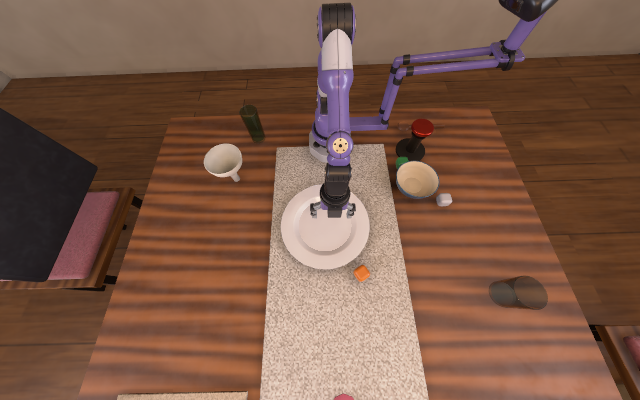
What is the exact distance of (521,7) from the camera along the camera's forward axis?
39.8 cm

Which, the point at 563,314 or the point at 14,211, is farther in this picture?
the point at 14,211

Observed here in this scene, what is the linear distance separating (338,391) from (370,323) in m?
0.161

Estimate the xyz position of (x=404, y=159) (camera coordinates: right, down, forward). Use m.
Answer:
(0.276, -0.132, 0.742)

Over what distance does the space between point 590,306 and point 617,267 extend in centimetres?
33.2

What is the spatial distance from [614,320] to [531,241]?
4.133ft

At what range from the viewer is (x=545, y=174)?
5.308ft

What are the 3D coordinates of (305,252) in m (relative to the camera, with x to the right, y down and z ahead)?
(-0.041, 0.147, 0.635)

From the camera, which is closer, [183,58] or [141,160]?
[141,160]

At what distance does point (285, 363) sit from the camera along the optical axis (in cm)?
54.1

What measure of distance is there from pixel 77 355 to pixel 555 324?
207.3cm

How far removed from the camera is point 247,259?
2.146ft

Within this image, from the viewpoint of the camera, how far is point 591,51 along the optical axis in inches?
82.68

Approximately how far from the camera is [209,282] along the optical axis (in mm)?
630

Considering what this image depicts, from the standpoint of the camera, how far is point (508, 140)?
1.750 metres

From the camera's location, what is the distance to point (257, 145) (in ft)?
2.709

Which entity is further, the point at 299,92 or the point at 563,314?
the point at 299,92

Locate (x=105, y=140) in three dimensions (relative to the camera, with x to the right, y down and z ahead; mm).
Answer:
(-1744, -484, 1847)

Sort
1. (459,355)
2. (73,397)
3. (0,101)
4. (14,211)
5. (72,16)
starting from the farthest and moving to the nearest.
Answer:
(0,101) > (72,16) > (73,397) > (14,211) > (459,355)

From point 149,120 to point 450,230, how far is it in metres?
2.349

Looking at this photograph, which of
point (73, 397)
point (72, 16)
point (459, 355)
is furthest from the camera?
point (72, 16)

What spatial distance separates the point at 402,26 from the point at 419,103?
24.91 inches

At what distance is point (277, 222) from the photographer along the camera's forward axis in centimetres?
69.1
